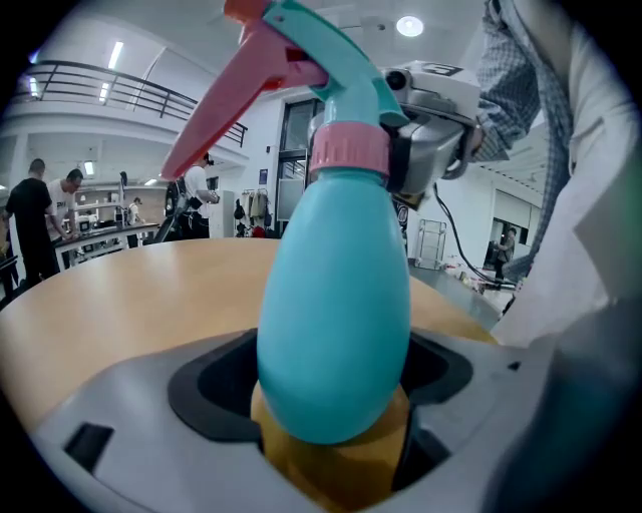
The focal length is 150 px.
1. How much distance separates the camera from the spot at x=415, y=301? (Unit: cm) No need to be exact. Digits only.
24
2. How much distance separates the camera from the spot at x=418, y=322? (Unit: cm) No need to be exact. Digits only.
18
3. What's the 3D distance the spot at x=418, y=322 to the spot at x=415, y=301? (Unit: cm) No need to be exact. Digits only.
7
